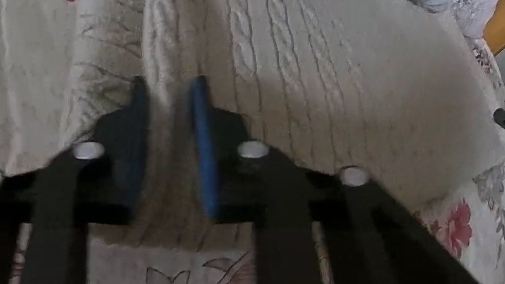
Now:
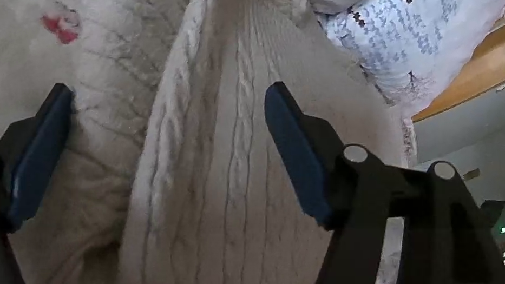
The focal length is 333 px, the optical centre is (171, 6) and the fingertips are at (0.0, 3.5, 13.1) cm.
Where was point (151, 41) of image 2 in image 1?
out of view
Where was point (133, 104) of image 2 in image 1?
[122, 22]
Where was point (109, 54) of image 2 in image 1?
out of view
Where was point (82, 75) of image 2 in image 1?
[80, 11]
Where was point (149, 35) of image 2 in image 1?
out of view
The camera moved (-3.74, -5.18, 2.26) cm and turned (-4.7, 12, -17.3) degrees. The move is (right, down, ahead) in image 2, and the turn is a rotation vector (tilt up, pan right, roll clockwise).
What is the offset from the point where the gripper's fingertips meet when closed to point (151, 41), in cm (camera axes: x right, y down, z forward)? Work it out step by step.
Same point in image 1: out of view, so can't triangulate
Estimated depth: about 13.4 cm
Right of the camera = (x - centre x) * depth / focal length = (151 - 171) * 13.4 / 333 = -0.8 cm
Down from the camera = (y - centre y) * depth / focal length = (41 - 6) * 13.4 / 333 = 1.4 cm
Offset = (right, down, depth) - fingertips = (-0.8, 1.4, 13.4) - (0.0, 3.5, 13.1) = (-0.8, -2.1, 0.3) cm
If I closed now, would that point be between the fingertips? no
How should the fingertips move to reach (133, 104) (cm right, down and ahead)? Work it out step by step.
Same point in image 1: (122, 22)
Lens distortion: small
Without the rotation = (122, 22) rotated by (4.7, -12, 17.3) degrees = (50, -32)
Parallax in y = -32 - 104 = -136 px
Pixels from centre = -32 - 6 = -38 px
Depth = (focal length * move down - pixels from centre * move ahead) / parallax = (333 * (-5.18) - (-38) * 2.26) / (-136) = (-1724.94 - (-85.88)) / (-136) = -1639.06 / (-136) = 12.1 cm
Right of the camera = (x - centre x) * depth / focal length = (133 - 171) * 12.1 / 333 = -1.4 cm
Down from the camera = (y - centre y) * depth / focal length = (104 - 6) * 12.1 / 333 = 3.6 cm
Offset = (right, down, depth) - fingertips = (-1.4, 3.6, 12.1) - (0.0, 3.5, 13.1) = (-1.4, 0.1, -1.0) cm
If I closed now, would that point be between the fingertips? yes
